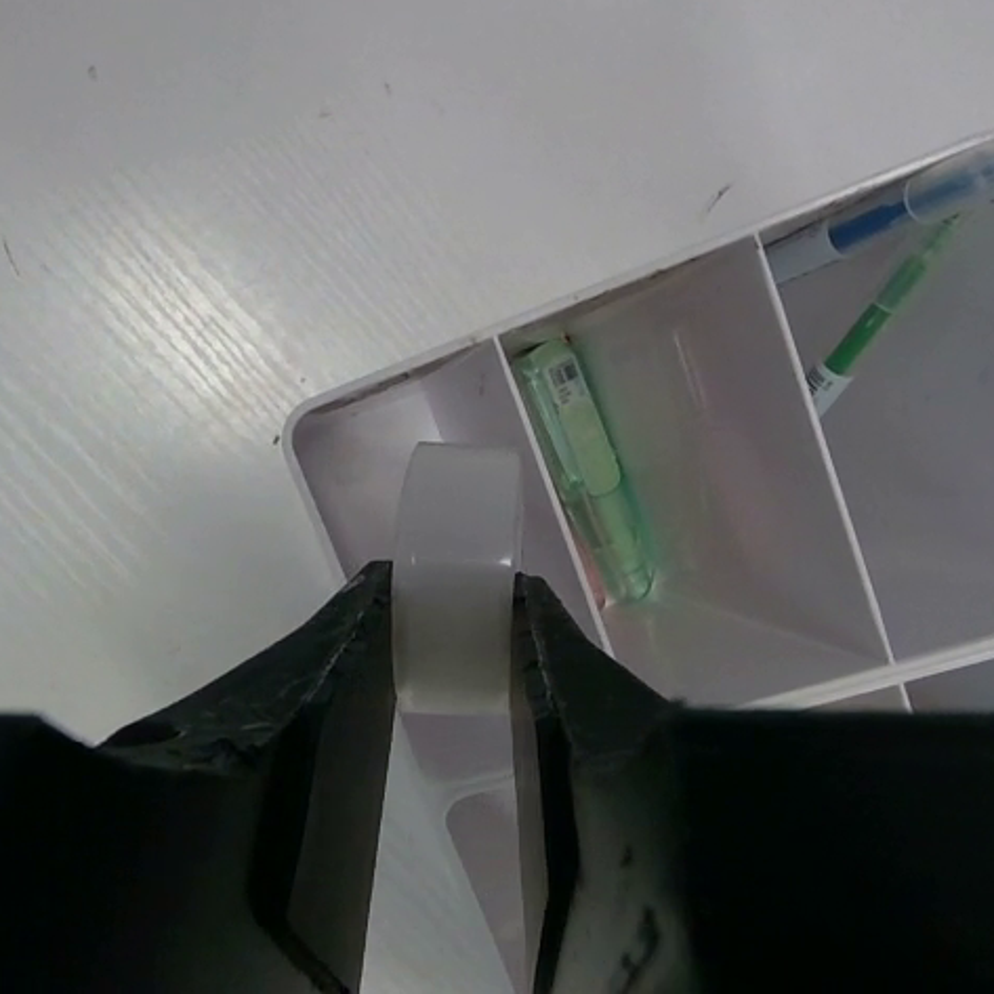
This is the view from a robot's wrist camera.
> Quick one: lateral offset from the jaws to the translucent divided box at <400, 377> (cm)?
1.3 centimetres left
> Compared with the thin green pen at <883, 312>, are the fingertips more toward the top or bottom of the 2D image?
bottom
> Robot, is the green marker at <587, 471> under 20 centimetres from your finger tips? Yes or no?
yes
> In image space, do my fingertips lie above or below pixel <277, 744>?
above
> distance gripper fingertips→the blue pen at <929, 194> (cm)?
11.5 centimetres
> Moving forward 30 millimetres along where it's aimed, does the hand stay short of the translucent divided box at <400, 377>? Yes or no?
yes
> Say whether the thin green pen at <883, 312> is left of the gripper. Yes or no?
no
